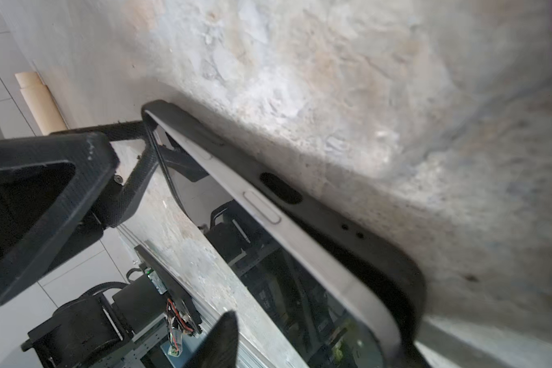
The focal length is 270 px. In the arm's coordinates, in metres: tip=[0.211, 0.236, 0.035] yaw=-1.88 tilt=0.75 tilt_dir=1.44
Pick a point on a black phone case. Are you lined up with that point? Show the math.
Black phone case: pixel (345, 224)
Where the gripper would land, going straight down: (338, 281)
Error right in the image ≈ 0.003 m
Error up in the image ≈ 0.034 m
Image right, in the arm's axes = (cos(yaw), sin(yaw)) = (cos(-1.88), sin(-1.88)) = (-0.304, -0.953)
Image up, in the arm's axes = (-sin(yaw), cos(yaw)) = (0.953, -0.304)
Move = error right * image right + error up * image up = 0.003 * (-0.304, -0.953) + 0.034 * (0.953, -0.304) = (0.031, -0.013) m
Target = tip + move = (0.211, 0.236) + (0.031, -0.013) = (0.242, 0.223) m
Length of the move = sqrt(0.031^2 + (-0.013)^2) = 0.034 m
Lined up (within 0.02 m)? 0.034 >= 0.02, so no
